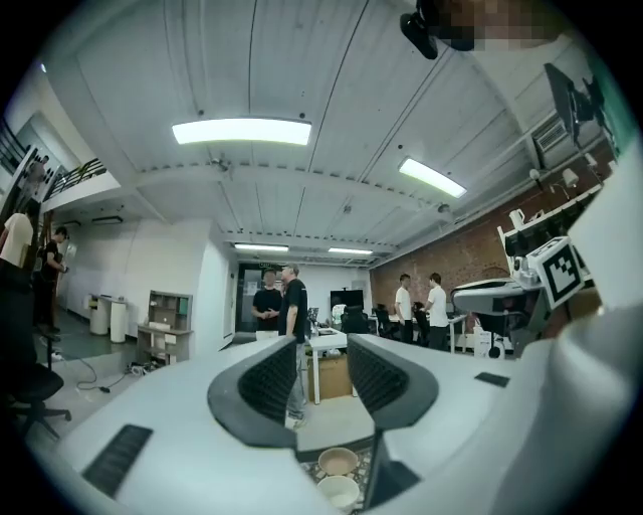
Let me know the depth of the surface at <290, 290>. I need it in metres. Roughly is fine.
~1.5 meters
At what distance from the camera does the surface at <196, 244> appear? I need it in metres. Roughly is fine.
~2.5 meters
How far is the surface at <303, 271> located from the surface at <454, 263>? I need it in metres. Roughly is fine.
~4.4 meters
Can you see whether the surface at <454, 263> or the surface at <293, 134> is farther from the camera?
the surface at <454, 263>
